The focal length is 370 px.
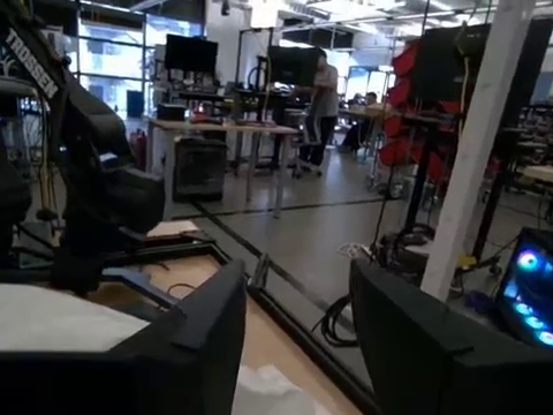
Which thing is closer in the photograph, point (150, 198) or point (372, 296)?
point (372, 296)

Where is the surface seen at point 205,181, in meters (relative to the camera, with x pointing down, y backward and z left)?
(-0.242, -3.441, 0.666)

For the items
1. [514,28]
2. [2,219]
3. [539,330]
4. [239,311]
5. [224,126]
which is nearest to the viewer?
[239,311]

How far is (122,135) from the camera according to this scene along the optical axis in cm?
48.6

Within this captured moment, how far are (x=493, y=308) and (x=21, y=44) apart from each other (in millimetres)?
2530

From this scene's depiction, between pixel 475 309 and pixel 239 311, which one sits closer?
pixel 239 311

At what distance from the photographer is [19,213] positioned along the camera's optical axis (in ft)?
1.817

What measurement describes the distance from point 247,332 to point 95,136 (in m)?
0.337

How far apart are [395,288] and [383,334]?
0.034ft

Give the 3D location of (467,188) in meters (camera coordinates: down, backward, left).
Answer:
(-0.023, -0.456, -0.230)

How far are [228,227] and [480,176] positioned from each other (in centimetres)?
256.7

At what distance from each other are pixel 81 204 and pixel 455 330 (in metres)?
0.501

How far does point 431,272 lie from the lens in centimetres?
50.4

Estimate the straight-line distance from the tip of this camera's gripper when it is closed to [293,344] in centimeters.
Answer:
45.6

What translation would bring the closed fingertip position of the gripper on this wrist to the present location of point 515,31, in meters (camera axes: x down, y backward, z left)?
(-0.204, -0.288, -0.246)

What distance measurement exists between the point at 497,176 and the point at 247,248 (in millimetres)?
1702

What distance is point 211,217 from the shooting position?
310.1cm

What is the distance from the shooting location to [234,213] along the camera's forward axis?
3.227m

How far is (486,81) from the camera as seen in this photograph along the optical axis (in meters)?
0.422

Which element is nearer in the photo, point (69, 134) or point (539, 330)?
point (69, 134)

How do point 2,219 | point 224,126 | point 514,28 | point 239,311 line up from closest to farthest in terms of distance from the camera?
1. point 239,311
2. point 514,28
3. point 2,219
4. point 224,126

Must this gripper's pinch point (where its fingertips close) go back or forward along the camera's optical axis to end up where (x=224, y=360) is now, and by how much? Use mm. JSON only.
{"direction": "back", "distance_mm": 38}

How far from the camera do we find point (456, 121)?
8.307 feet

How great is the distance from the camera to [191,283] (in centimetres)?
64.9

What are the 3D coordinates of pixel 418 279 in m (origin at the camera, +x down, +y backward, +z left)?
(0.455, -2.372, -0.895)

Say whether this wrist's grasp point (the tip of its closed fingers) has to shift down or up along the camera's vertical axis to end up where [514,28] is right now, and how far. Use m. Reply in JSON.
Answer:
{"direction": "up", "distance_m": 0.207}

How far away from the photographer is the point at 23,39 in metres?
0.442
